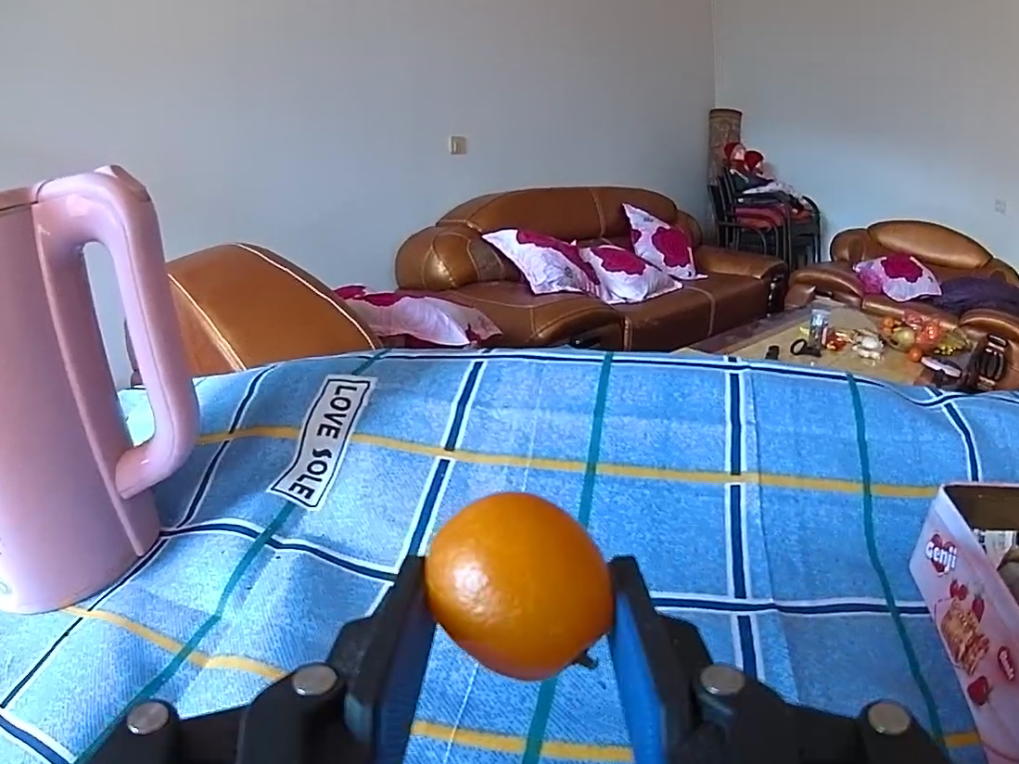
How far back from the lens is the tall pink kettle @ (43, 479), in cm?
It's 20.9 centimetres away.
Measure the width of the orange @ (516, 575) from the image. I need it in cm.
Just about 3.6 centimetres.
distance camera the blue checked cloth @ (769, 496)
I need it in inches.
Depth: 10.9 inches.
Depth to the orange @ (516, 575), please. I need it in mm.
Somewhere near 100 millimetres.
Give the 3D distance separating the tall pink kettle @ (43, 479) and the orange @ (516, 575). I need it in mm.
approx 261 millimetres
